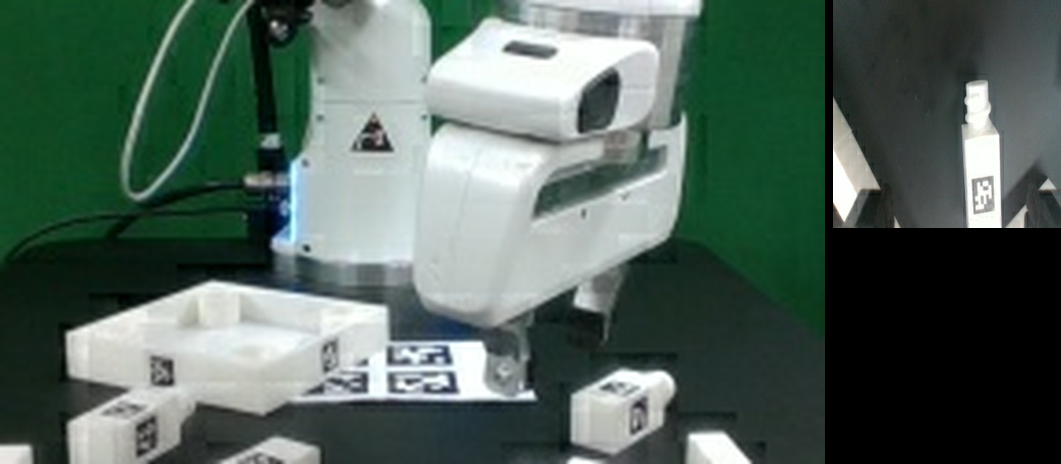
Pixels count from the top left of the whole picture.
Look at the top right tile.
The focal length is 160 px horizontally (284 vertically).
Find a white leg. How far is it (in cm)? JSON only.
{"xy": [982, 163], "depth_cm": 14.4}
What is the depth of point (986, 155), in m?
0.143
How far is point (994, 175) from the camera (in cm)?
14.6
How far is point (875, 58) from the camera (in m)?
0.160
